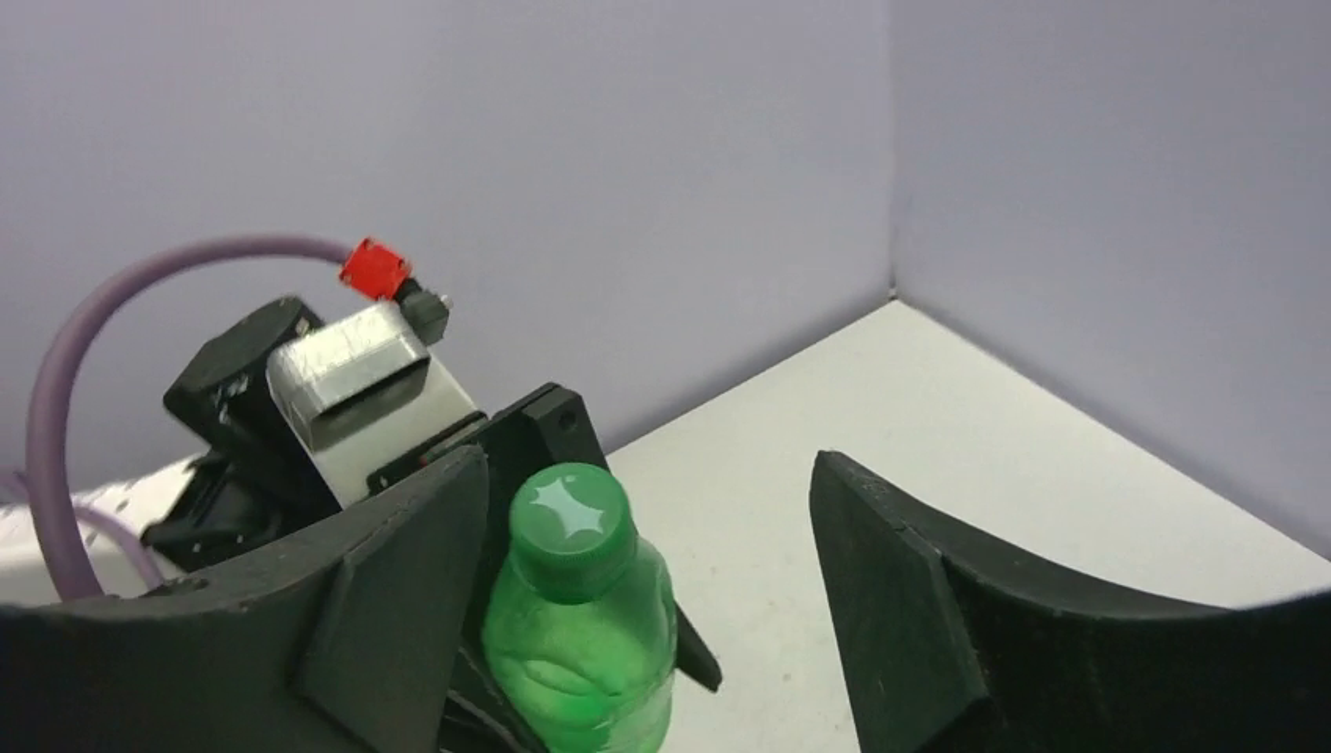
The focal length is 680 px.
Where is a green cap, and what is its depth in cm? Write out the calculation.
Location: (570, 521)
Opposite edges: (573, 463), (573, 603)
Apparent span = 603 - 463 = 140 px
Physical span ~ 3.8 cm
Depth = focal length * physical span / apparent span = 680 * 3.8 / 140 = 18.5 cm
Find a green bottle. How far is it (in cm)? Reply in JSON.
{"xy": [579, 620], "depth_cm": 18.9}
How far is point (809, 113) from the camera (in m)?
0.787
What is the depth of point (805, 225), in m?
0.871
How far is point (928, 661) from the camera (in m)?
0.085
